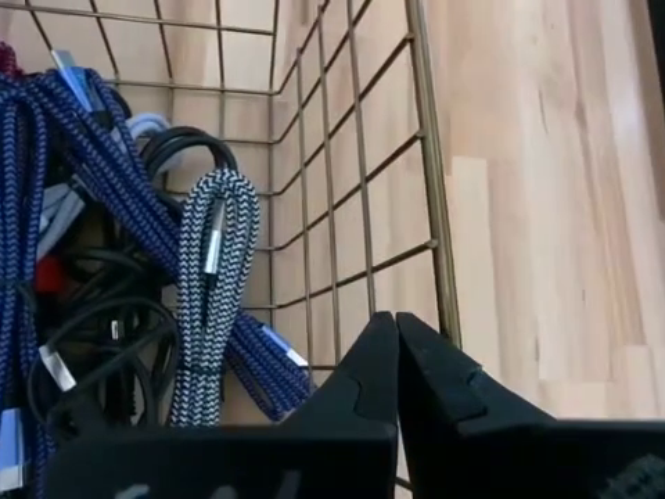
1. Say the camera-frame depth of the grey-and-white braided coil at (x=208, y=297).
6.6 inches.
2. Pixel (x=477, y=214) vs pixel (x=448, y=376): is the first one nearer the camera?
Nope.
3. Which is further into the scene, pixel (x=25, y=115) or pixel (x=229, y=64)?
Pixel (x=229, y=64).
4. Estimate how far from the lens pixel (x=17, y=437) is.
6.0 inches.
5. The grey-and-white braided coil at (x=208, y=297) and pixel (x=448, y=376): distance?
4.5 inches.
